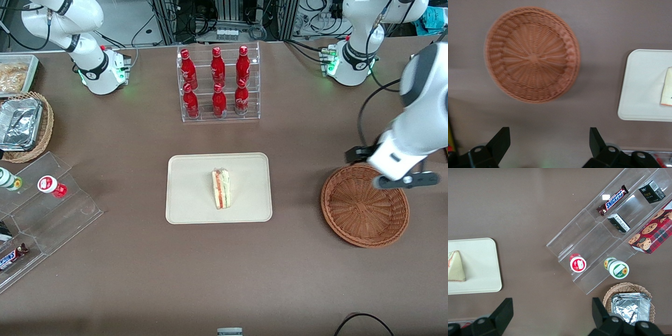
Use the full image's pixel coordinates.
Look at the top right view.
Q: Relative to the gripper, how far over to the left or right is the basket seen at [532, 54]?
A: Left 82 mm.
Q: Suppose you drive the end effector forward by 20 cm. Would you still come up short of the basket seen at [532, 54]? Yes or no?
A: Yes.
